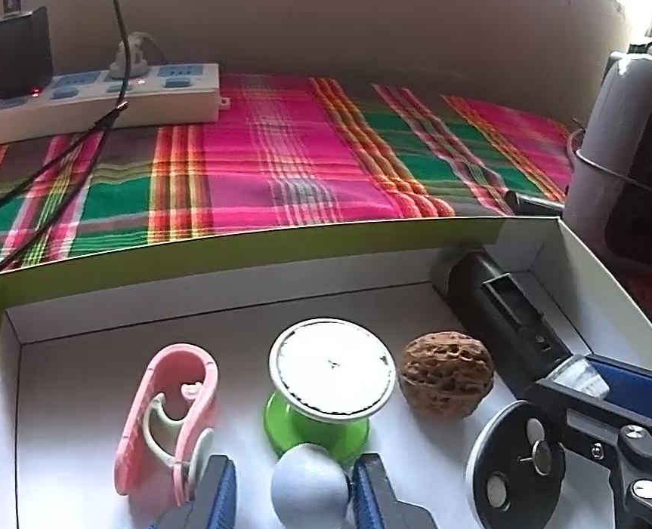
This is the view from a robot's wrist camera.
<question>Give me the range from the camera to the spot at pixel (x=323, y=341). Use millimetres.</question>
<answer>127 mm</answer>
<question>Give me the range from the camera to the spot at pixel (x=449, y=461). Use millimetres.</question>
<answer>138 mm</answer>
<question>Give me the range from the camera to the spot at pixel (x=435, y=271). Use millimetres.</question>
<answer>196 mm</answer>
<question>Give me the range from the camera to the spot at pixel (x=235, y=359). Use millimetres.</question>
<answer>156 mm</answer>
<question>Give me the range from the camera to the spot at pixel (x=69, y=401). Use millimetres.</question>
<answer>130 mm</answer>
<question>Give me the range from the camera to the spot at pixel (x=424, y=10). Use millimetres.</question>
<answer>459 mm</answer>
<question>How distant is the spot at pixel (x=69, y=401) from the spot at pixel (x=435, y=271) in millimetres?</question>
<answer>151 mm</answer>
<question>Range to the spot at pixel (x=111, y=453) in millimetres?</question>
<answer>120 mm</answer>
